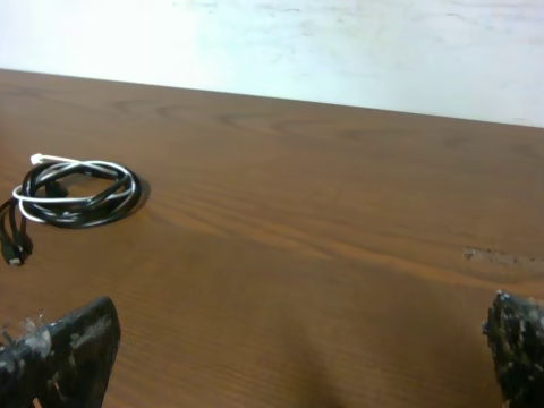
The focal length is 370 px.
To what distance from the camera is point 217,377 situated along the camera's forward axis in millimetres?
237

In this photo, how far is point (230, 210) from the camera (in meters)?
0.380

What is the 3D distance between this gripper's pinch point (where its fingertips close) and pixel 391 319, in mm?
194

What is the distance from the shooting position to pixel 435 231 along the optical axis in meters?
0.334

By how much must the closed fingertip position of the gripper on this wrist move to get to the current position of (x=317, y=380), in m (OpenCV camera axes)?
(0.023, 0.077, 0.137)

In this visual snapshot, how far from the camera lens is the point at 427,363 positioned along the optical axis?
0.234 m

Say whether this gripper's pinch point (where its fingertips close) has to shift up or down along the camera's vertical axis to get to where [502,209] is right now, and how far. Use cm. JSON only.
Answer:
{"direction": "up", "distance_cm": 2.9}

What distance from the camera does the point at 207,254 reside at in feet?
1.081

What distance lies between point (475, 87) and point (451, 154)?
5.02 inches

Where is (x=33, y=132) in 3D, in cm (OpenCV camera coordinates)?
(-35.0, -10.6, 56.1)

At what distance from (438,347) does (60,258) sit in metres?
0.318

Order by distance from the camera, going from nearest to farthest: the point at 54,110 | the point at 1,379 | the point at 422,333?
the point at 1,379 < the point at 422,333 < the point at 54,110

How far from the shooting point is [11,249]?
0.344 metres

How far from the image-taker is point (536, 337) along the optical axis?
7.2 cm

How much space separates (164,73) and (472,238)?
0.582 m

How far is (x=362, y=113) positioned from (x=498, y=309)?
0.501 m

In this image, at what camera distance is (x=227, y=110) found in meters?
0.586

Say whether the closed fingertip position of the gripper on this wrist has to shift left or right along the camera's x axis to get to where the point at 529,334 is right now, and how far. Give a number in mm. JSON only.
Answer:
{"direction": "right", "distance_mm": 49}

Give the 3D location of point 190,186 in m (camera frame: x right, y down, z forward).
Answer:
(-0.090, -0.020, 0.419)

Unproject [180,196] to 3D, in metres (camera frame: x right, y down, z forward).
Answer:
(-0.097, -0.008, 0.404)

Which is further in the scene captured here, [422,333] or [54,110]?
[54,110]

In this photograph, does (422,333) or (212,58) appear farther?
(212,58)

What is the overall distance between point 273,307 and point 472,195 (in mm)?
247

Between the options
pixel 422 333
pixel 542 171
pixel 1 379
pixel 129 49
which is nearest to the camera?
pixel 1 379

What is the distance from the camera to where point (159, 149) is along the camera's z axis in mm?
494

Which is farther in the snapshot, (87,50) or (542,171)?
(87,50)
